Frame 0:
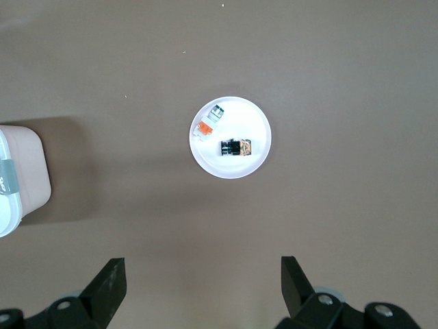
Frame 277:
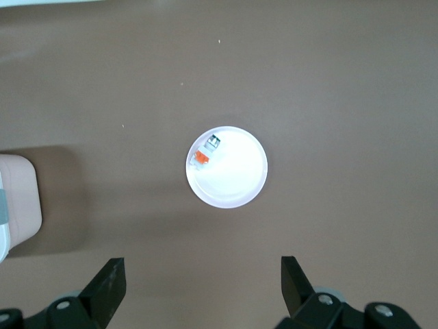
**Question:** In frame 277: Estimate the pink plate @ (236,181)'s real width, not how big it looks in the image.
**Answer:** Looks like 18.7 centimeters.

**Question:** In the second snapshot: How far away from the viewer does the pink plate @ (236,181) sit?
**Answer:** 61.8 centimeters.

